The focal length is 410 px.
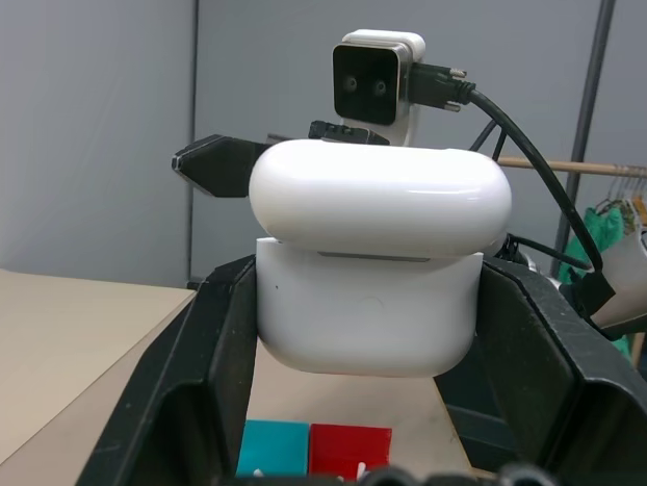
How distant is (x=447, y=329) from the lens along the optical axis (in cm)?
8.8

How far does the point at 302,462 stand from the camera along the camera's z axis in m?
0.289

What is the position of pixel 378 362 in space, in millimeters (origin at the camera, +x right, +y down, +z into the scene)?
(12, 26, 88)

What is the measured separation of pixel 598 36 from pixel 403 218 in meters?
1.298

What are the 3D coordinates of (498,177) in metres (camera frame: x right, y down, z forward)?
(0.033, -0.012, 0.077)

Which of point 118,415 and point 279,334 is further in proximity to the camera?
point 279,334

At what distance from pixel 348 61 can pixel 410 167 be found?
147 millimetres

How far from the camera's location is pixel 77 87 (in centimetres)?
85.4

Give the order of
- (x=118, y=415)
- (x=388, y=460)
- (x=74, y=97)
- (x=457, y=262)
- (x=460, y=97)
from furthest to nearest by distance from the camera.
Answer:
(x=74, y=97)
(x=388, y=460)
(x=460, y=97)
(x=457, y=262)
(x=118, y=415)

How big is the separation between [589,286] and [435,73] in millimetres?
216

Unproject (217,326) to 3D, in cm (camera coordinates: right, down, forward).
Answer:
(-1.8, 1.4, 6.9)

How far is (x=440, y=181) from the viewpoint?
7.5cm

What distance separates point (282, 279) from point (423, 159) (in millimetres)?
38

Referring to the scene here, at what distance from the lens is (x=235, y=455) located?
70 mm

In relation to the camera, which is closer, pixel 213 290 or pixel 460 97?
pixel 213 290

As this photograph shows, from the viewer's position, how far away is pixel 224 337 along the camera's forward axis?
67 mm

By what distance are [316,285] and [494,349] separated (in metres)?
0.039

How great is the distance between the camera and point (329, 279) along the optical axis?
0.088m

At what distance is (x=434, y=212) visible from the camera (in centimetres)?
7.4

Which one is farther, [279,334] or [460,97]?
[460,97]

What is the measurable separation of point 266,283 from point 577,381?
0.060 metres

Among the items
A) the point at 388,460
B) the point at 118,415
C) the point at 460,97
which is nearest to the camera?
the point at 118,415

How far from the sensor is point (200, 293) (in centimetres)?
7.9
